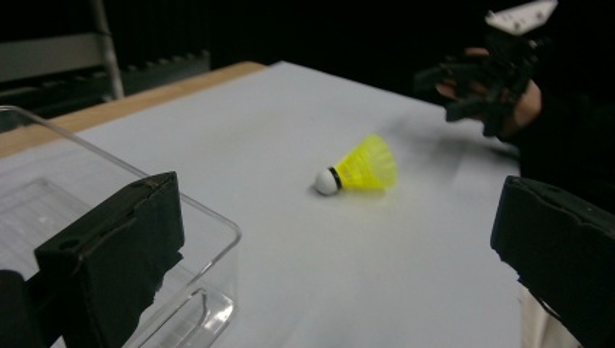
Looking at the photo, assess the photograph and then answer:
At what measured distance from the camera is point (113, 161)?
0.220m

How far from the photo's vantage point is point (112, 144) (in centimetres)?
36.9

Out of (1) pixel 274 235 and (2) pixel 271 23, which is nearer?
(1) pixel 274 235

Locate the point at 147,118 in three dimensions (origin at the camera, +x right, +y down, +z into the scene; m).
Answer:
(-0.222, -0.078, 0.433)

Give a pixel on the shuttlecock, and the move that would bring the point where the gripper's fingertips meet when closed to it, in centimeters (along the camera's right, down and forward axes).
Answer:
(358, 170), offset (4.5, -1.2, 22.3)

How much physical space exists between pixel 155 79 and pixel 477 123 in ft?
6.487

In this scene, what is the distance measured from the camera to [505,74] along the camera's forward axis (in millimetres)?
389

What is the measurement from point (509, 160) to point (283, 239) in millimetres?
384

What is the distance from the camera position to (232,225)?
0.181 metres

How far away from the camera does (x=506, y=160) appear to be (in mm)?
470

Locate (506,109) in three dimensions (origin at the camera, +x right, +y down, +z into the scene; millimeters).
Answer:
(233, -76, 366)

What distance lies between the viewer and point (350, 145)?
0.447m

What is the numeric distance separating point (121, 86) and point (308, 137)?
168.3 centimetres

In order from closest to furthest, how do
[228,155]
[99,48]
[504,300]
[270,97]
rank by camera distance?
[504,300]
[228,155]
[270,97]
[99,48]

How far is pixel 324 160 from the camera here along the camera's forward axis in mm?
406

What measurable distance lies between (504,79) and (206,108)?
16.17 inches

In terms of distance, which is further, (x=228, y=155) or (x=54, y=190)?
(x=228, y=155)

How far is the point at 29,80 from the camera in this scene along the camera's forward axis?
4.947 feet
